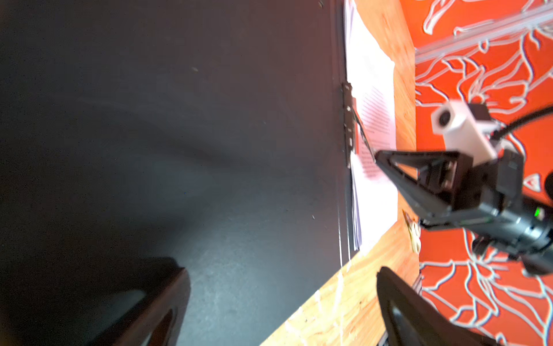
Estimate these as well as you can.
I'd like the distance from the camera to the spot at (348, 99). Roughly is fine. ~10 inches
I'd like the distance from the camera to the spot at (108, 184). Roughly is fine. ~3 inches
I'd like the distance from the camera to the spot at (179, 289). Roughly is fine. ~3 inches
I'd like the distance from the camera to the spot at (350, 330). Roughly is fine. ~9 inches
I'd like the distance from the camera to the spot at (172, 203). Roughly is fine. ~4 inches
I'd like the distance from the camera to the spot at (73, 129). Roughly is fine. ~3 inches
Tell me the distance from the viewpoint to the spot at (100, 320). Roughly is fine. ~3 inches
